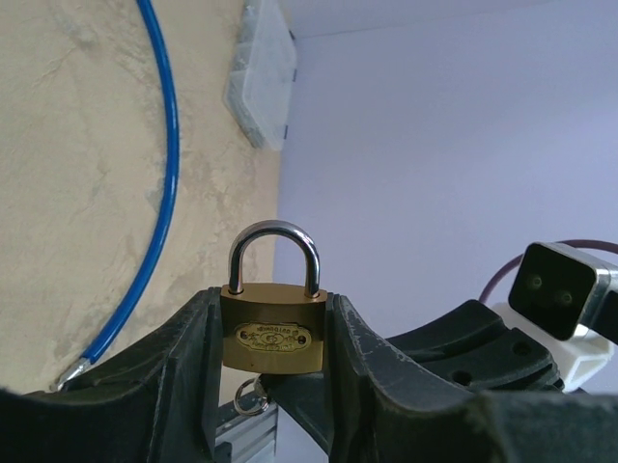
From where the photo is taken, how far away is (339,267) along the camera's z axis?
758 millimetres

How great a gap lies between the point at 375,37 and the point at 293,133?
0.254 meters

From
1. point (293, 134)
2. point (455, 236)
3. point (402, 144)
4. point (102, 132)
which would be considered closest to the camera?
point (102, 132)

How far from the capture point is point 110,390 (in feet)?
0.211

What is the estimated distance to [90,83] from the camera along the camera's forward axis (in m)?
0.342

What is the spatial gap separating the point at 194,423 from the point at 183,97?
1.461 ft

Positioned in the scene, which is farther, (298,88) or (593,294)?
(298,88)

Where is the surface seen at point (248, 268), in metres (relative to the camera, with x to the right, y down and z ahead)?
(-0.096, 0.059, 0.656)

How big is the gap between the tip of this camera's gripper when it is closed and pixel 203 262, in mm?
391

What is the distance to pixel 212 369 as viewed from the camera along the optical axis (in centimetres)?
11.4

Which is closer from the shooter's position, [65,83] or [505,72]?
[65,83]

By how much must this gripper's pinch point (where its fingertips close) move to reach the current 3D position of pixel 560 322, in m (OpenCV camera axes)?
(0.139, 0.021, 0.064)

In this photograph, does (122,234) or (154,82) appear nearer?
(122,234)

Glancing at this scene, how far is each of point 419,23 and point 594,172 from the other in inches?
16.51

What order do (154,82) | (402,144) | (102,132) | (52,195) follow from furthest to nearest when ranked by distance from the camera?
1. (402,144)
2. (154,82)
3. (102,132)
4. (52,195)

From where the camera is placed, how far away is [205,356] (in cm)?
10.3

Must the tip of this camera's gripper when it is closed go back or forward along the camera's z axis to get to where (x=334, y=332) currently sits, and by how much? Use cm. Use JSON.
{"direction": "back", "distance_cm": 3.8}

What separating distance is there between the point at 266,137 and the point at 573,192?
49.6 cm

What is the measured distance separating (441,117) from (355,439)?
76.8 centimetres

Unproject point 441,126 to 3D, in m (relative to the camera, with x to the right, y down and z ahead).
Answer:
(0.240, -0.189, 0.758)

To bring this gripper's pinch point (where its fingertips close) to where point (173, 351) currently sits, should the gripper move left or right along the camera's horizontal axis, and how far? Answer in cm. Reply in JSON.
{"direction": "left", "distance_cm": 1.7}

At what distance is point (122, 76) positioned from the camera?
0.377m

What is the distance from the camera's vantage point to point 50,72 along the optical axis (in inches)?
11.99

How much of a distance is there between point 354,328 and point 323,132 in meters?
0.752

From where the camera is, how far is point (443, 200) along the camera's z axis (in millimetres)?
729

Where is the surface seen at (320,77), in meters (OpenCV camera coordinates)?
(0.022, -0.316, 0.855)

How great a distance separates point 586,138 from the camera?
2.242 ft
